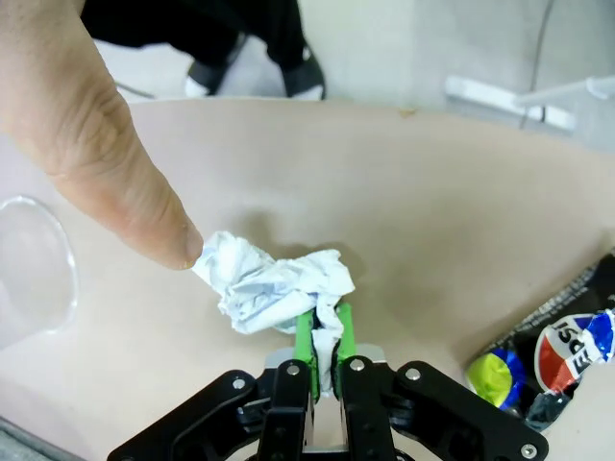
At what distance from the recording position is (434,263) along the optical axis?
0.493ft

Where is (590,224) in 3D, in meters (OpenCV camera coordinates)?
(0.146, -0.007, 0.138)

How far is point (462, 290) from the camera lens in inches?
5.97

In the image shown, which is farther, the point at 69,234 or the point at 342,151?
the point at 69,234

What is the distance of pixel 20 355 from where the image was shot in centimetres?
19.2

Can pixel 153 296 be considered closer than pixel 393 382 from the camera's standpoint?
No

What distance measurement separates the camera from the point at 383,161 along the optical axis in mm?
143

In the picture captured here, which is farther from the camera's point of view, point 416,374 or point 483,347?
point 483,347

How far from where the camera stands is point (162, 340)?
17.2cm

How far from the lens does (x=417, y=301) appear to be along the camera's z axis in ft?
0.51

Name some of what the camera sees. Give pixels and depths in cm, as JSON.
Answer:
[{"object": "table", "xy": [433, 211], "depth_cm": 14.5}, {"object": "dark can", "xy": [552, 361], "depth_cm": 11.7}, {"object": "crumpled white scrap", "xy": [273, 283], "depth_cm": 13.4}]

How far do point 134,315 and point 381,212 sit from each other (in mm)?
136

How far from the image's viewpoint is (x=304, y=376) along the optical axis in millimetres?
100

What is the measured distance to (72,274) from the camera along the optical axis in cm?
16.9

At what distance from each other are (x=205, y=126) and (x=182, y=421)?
0.386 ft

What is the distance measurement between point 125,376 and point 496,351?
20.4 cm

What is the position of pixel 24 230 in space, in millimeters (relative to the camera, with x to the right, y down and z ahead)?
(-172, -4, 167)

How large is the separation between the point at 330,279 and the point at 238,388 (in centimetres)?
5.4
